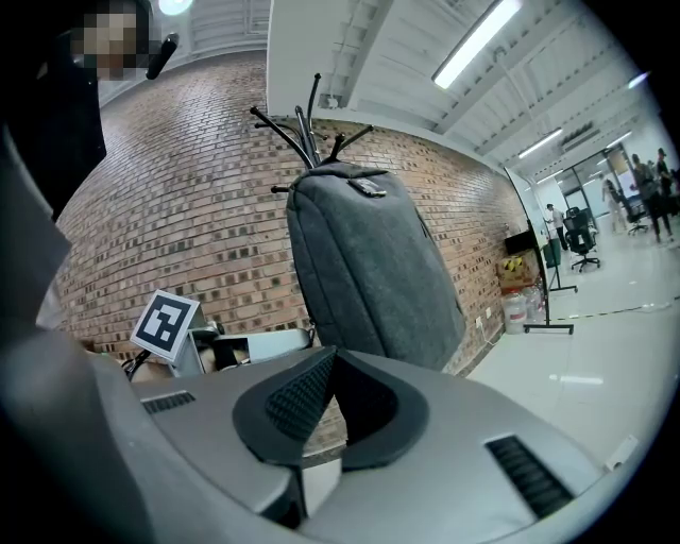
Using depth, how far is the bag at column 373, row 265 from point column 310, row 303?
approximately 90 mm
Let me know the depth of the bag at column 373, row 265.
approximately 188 mm
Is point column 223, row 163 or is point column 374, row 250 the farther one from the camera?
point column 223, row 163
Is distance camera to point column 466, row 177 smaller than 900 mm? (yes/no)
no
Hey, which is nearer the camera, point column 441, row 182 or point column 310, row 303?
point column 310, row 303
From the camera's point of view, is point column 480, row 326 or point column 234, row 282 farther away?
point column 480, row 326
